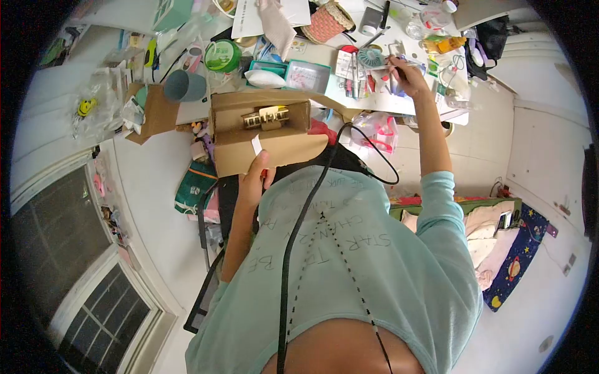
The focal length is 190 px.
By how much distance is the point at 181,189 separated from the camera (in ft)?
3.05

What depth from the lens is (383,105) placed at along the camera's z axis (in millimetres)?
463

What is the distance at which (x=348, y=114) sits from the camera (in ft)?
3.05

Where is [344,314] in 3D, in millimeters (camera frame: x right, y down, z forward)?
(41, 121, 158)

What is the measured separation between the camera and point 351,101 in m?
0.47

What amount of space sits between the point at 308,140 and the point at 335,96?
25.8 cm

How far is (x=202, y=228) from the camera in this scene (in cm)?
81.0

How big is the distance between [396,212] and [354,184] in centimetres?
71.0

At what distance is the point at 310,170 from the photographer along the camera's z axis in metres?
0.42

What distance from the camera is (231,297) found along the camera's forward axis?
21.1cm

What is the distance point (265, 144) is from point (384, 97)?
0.38 m

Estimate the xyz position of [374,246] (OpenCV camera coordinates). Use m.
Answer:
(0.086, 0.067, 0.218)

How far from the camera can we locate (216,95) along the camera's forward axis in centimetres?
22.2

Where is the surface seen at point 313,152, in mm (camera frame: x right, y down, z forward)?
(17, -68, 326)

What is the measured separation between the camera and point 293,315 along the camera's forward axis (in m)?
0.17
